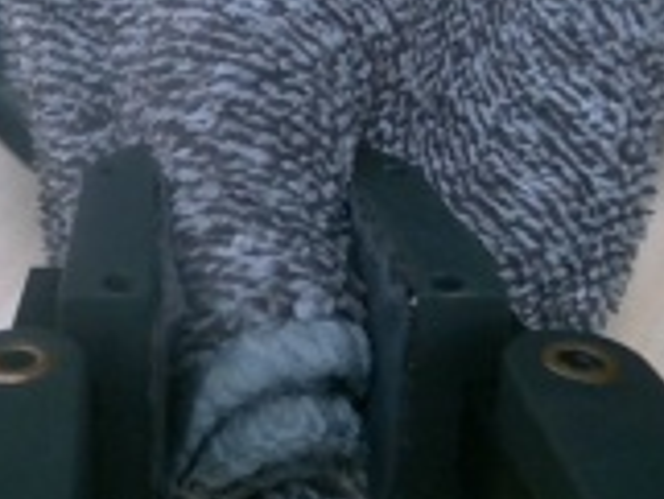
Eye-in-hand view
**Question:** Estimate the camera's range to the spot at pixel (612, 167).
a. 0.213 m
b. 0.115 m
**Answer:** b

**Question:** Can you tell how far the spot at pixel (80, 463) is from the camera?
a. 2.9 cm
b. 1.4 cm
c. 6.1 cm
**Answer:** c

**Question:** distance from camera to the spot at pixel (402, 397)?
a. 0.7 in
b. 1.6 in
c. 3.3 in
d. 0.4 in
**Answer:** c

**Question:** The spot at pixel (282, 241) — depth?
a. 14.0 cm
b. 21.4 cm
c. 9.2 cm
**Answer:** c

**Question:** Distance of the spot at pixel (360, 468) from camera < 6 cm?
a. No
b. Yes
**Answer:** a

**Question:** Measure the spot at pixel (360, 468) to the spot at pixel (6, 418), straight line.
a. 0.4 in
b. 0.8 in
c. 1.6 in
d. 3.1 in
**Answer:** c

